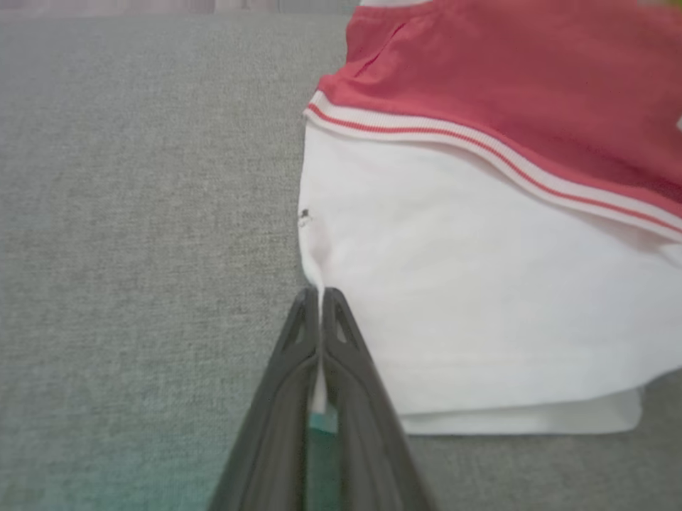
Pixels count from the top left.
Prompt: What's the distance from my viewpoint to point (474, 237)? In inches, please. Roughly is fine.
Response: It's about 5 inches away.

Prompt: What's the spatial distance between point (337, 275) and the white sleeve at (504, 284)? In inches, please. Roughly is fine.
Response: My estimate is 2 inches.

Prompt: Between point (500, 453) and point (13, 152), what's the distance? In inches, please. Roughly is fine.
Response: Roughly 8 inches in a straight line.

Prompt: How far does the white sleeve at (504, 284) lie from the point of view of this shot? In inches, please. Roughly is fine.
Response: It's about 4 inches away.

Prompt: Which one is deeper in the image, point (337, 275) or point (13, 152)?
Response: Point (13, 152) is more distant.

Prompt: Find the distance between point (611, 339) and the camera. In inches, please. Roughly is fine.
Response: Approximately 4 inches.

